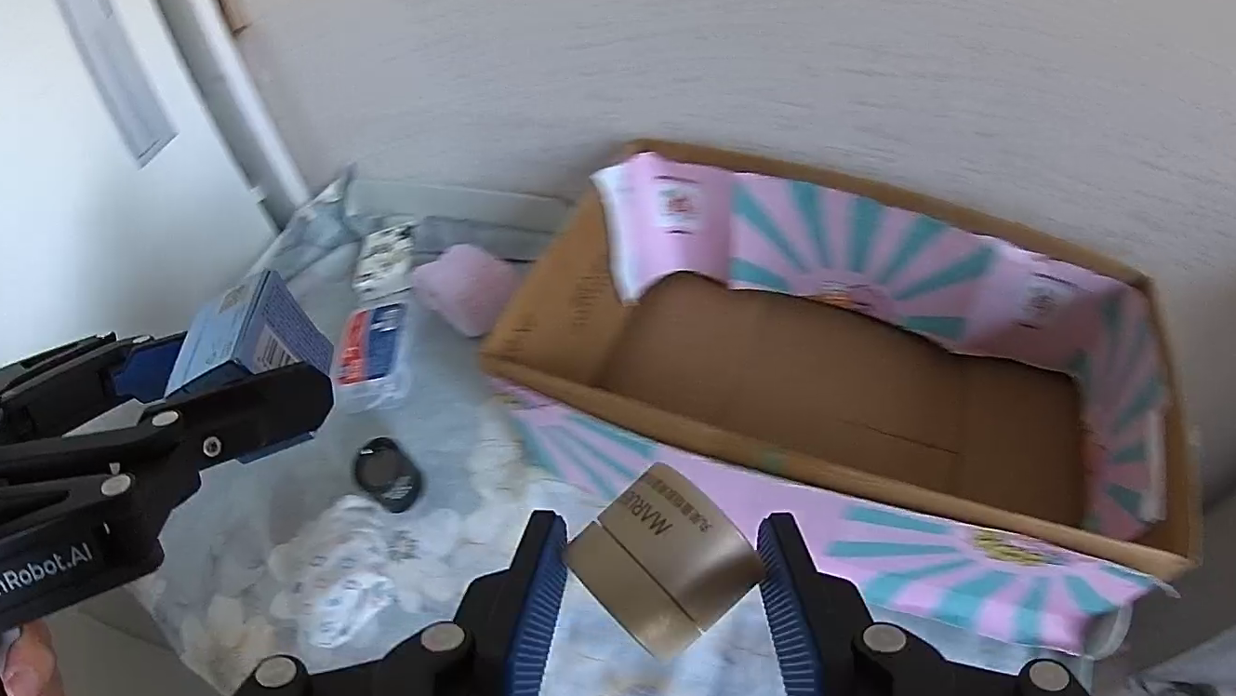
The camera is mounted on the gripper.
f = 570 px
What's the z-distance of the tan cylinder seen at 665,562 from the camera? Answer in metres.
That's 0.104 metres.
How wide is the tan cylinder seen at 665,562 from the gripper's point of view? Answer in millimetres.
Around 29 millimetres, I'd say.
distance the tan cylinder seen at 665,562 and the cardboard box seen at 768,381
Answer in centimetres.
roughly 23.2 centimetres
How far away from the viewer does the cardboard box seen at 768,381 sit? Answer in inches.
About 12.8 inches.
